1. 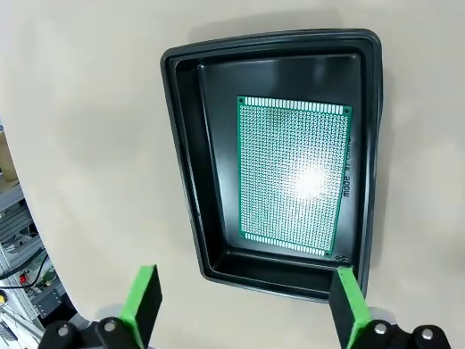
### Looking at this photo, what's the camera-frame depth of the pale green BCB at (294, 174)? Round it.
9 in

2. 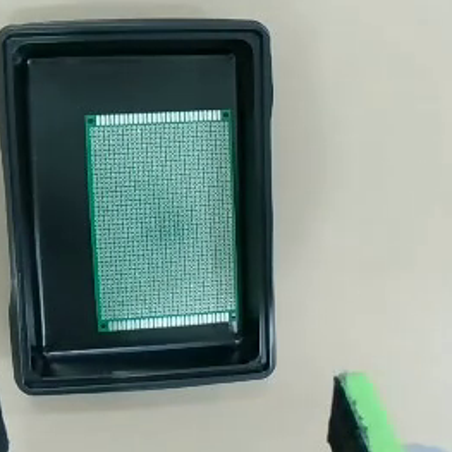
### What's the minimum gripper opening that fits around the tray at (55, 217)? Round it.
5 in

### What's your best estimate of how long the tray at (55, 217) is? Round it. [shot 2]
7 in

